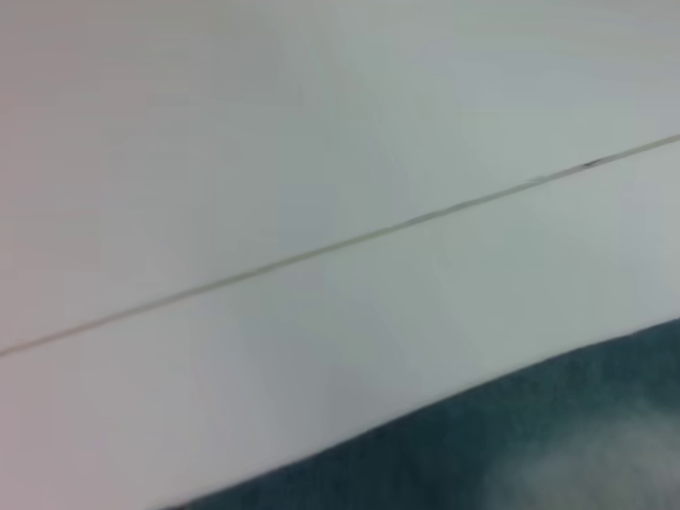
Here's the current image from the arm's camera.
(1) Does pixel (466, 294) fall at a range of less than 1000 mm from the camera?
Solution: Yep
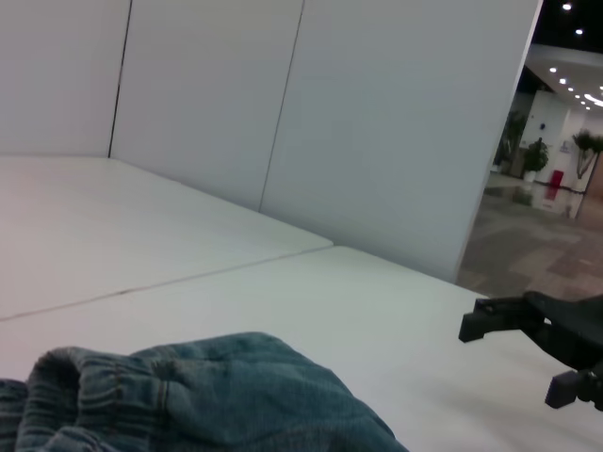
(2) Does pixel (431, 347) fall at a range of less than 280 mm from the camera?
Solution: Nope
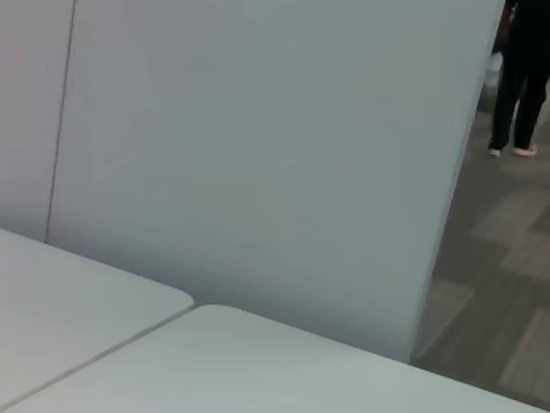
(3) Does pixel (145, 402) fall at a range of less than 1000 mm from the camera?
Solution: Yep
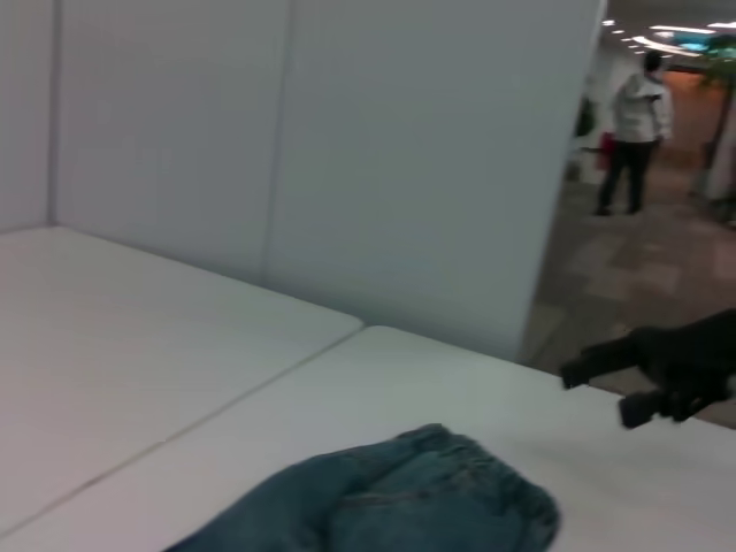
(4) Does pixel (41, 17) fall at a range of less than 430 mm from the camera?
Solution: Nope
